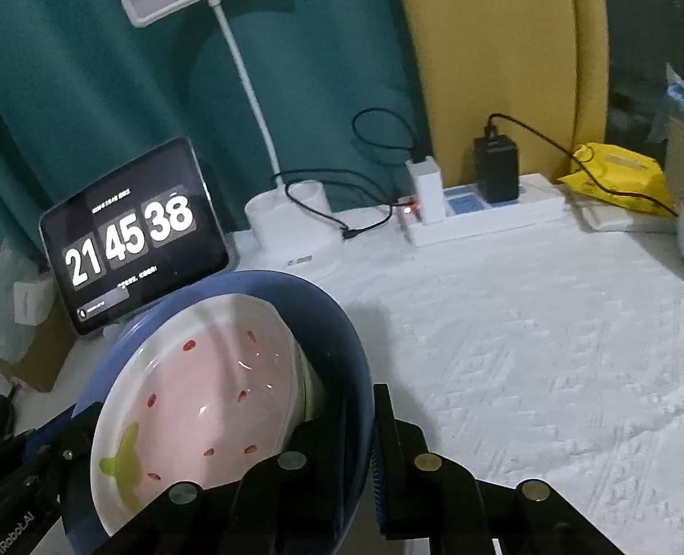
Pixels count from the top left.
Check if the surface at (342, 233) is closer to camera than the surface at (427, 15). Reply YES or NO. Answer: NO.
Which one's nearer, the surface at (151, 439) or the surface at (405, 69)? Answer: surface at (151, 439)
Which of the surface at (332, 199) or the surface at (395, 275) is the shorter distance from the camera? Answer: surface at (395, 275)
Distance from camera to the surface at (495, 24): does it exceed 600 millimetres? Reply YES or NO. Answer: NO.
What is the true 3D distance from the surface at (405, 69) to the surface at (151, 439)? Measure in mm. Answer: 412
